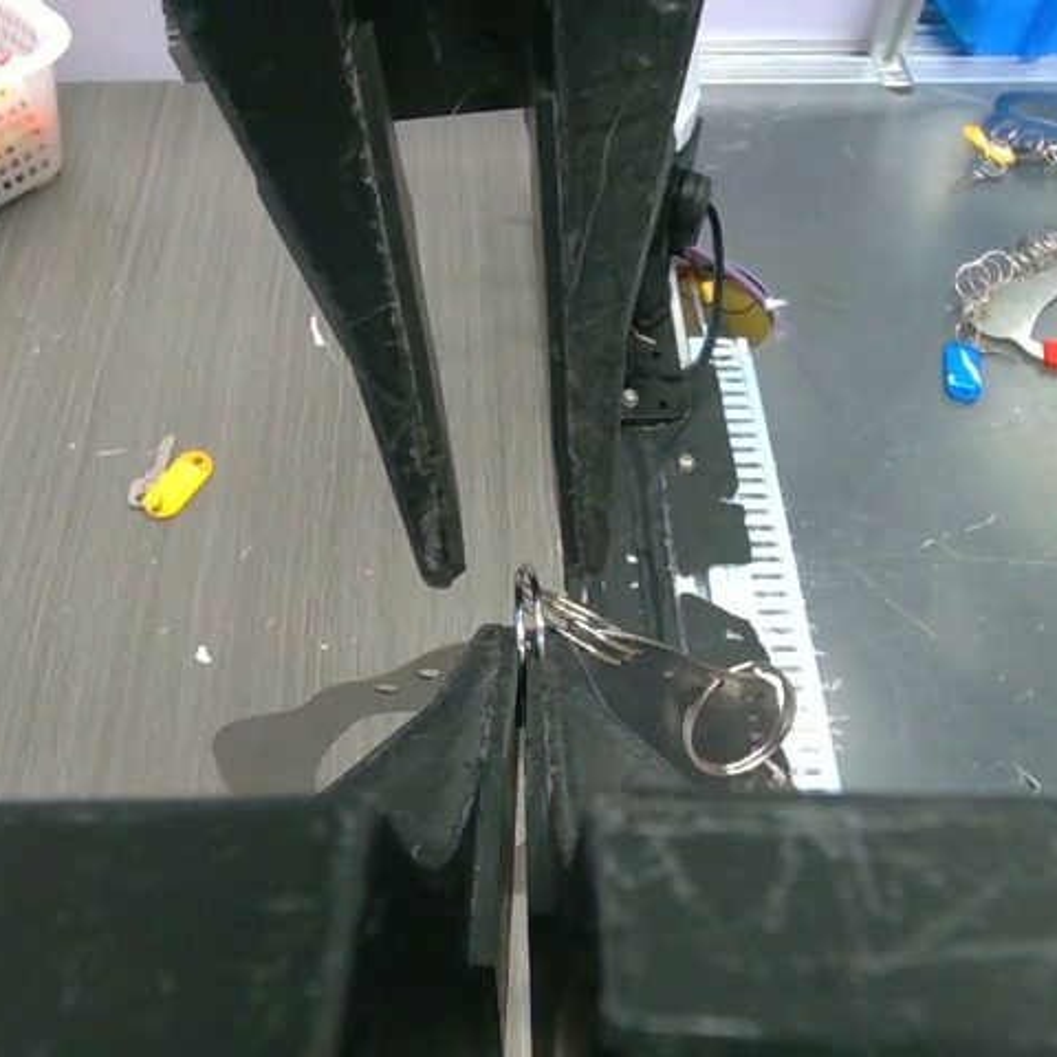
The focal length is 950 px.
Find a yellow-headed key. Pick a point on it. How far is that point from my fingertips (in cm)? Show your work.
Where the fingertips would meet: at (516, 648), depth ≈ 14.9 cm
Yellow-headed key: at (177, 485), depth ≈ 54.9 cm
Forward = object depth - fingertip depth = 54.9 - 14.9 = 40.0 cm
Right of the fingertips ≈ -20.3 cm
Down from the fingertips ≈ -4.6 cm
Straight-line distance = √(forward² + right² + down²) = √(40.0² + (-20.3)² + (-4.6)²) = 45.1 cm
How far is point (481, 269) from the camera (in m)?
0.654
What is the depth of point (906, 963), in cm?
3.1
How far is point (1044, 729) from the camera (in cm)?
47.8
